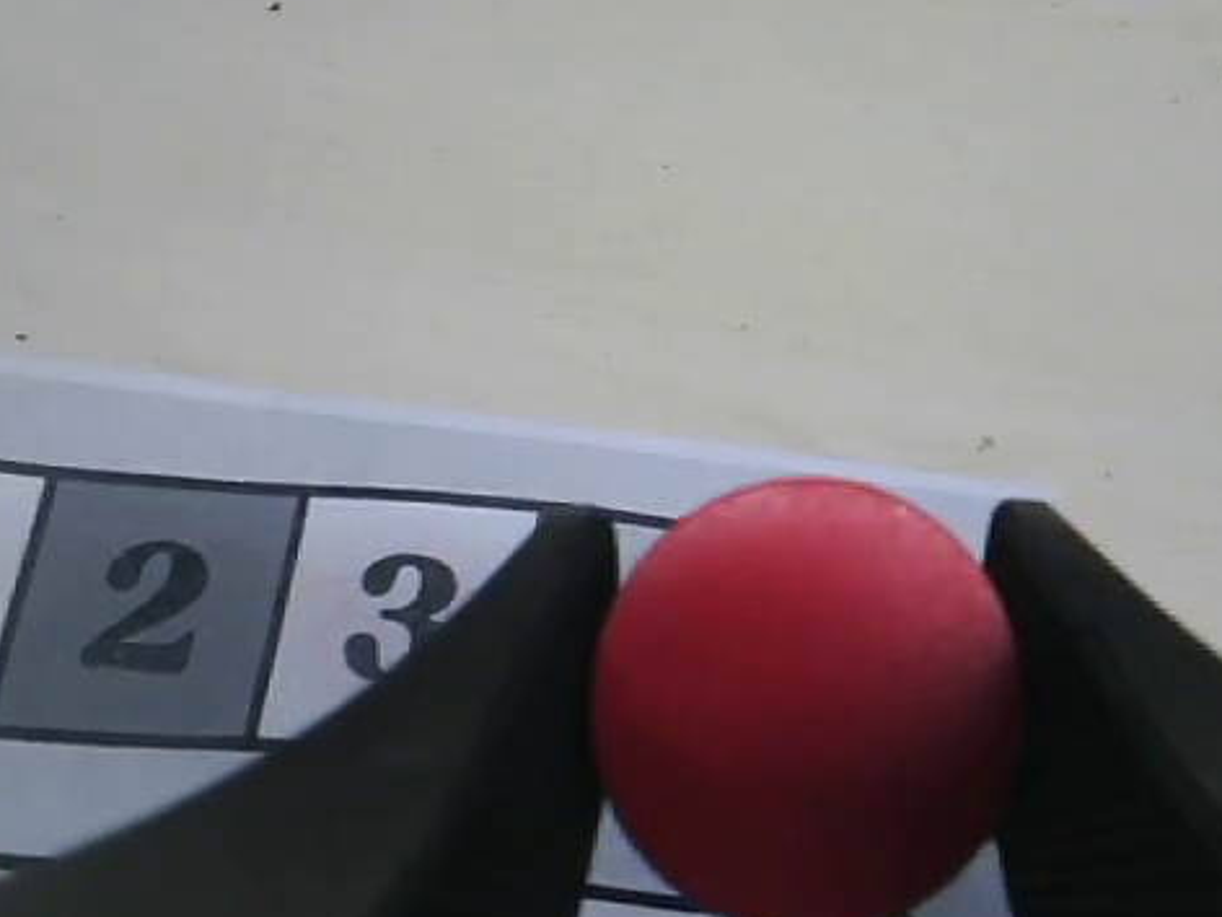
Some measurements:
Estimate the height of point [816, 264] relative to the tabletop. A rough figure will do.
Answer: 0 mm
